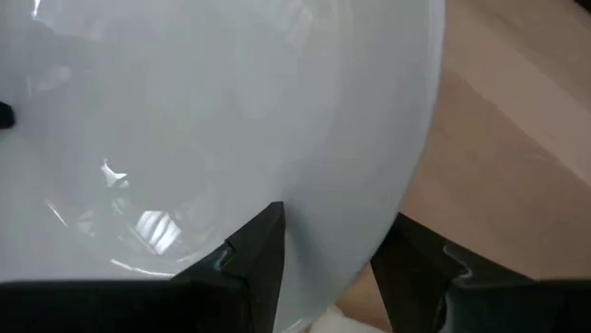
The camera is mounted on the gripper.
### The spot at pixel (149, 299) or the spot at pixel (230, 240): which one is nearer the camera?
The spot at pixel (149, 299).

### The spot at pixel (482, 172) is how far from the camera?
5.4 inches.

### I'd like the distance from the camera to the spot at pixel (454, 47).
5.3 inches.

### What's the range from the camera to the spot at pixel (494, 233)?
5.4 inches.

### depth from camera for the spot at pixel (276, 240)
3.2 inches.

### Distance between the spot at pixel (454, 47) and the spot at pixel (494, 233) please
3.3 inches.

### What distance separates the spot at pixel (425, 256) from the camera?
2.6 inches.

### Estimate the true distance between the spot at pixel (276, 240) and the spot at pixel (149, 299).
2.0 inches.

